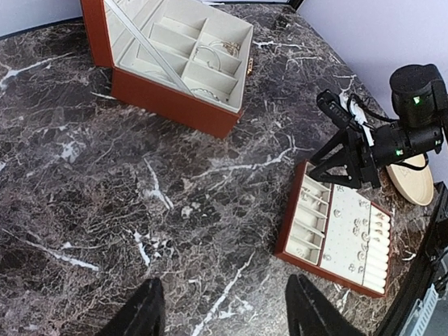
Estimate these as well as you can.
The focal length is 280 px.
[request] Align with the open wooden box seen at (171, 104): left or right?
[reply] Left.
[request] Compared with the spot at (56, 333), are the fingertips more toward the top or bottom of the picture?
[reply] Top.
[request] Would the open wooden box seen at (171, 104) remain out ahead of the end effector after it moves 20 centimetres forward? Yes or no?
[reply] Yes.
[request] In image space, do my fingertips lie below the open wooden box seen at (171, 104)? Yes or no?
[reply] Yes.
